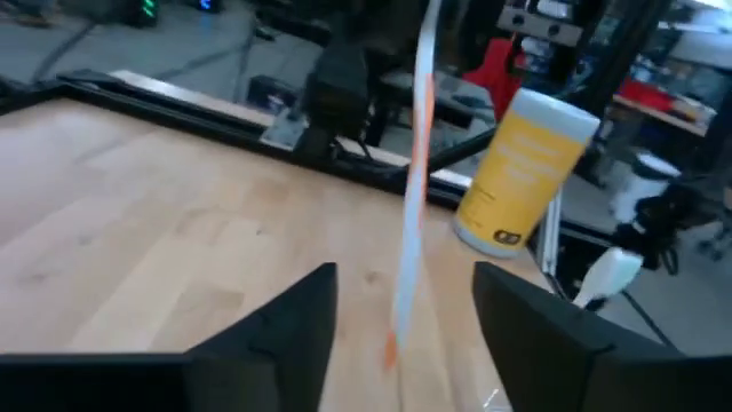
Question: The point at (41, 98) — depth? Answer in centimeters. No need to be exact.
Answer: The point at (41, 98) sits about 48 centimeters away.

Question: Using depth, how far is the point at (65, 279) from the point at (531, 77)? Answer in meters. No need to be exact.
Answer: ~0.36 meters

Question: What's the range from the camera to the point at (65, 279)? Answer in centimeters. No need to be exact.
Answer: 28 centimeters, roughly.

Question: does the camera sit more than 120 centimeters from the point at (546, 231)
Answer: no

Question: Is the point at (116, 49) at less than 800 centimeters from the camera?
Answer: yes

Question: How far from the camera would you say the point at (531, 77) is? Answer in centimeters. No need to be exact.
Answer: Maybe 22 centimeters.

